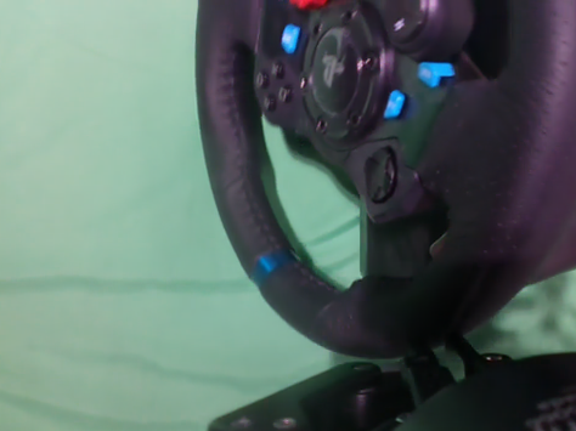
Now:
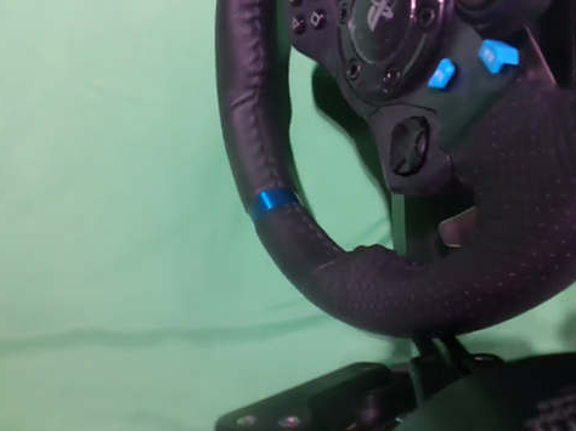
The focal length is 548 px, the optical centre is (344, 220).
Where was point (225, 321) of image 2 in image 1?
[204, 274]
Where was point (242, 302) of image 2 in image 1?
[221, 258]
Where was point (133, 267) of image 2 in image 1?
[119, 220]
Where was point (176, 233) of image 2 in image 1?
[161, 191]
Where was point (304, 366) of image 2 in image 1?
[275, 317]
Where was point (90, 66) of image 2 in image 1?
[81, 24]
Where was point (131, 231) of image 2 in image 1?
[118, 186]
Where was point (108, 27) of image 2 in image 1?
out of view
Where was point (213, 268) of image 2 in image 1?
[194, 225]
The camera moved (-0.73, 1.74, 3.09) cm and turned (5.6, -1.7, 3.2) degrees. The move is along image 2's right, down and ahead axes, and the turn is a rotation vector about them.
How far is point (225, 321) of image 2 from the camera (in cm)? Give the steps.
In image 1: (204, 274)
Lens distortion: small
With the camera's turn undone = (204, 274) rotated by (-5.6, 1.7, -3.2) degrees = (224, 336)
Shift in y = 336 - 321 = 15 px
Pixels from centre = 336 - 220 = 116 px
Depth = (focal length * move down - pixels from centre * move ahead) / shift = (548 * 1.74 - 116 * 3.09) / 15 = (953.52 - 358.44) / 15 = 595.08 / 15 = 39.7 cm
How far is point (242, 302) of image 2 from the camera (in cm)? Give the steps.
In image 1: (221, 258)
Lens distortion: small
With the camera's turn undone = (221, 258) rotated by (-5.6, 1.7, -3.2) degrees = (240, 318)
Shift in y = 318 - 302 = 16 px
Pixels from centre = 318 - 220 = 98 px
Depth = (focal length * move down - pixels from centre * move ahead) / shift = (548 * 1.74 - 98 * 3.09) / 16 = (953.52 - 302.82) / 16 = 650.7 / 16 = 40.7 cm
